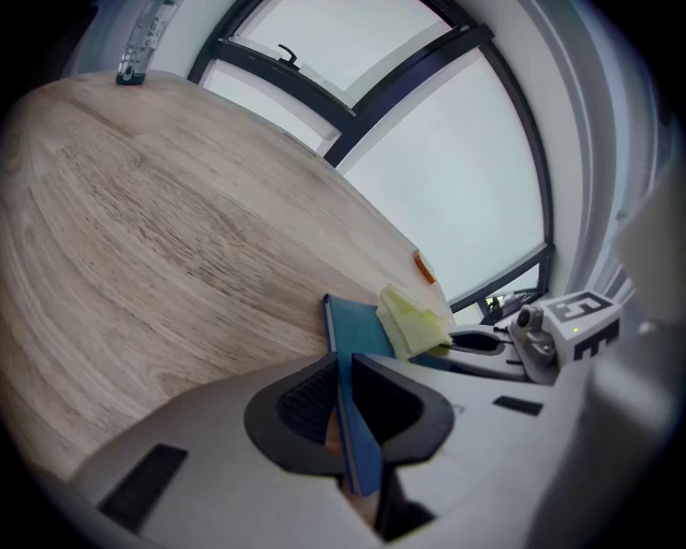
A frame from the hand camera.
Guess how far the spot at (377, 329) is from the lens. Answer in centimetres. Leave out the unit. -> 14.5
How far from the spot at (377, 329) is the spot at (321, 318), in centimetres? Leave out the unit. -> 5.7
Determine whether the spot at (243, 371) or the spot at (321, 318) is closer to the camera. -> spot at (243, 371)
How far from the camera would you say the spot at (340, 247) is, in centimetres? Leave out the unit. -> 20.3
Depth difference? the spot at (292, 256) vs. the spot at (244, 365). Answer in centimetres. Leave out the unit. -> 6.7
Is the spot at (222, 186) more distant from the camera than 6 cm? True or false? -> true
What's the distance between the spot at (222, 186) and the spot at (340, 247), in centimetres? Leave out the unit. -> 14.6
